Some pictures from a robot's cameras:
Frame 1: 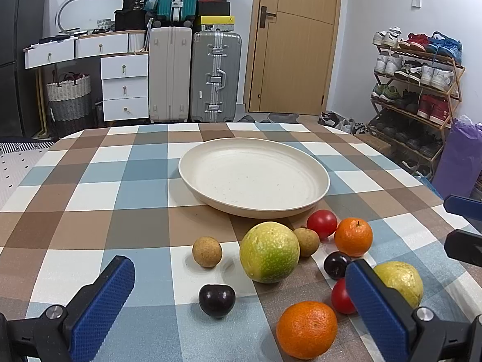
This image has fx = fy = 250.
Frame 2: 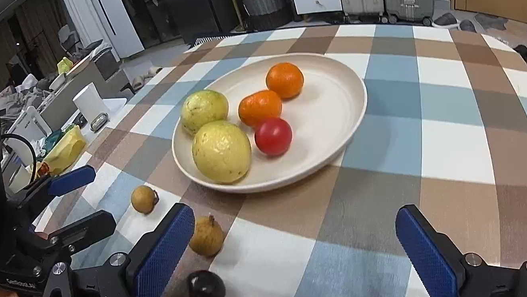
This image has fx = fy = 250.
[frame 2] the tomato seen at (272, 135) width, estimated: 3.5 centimeters
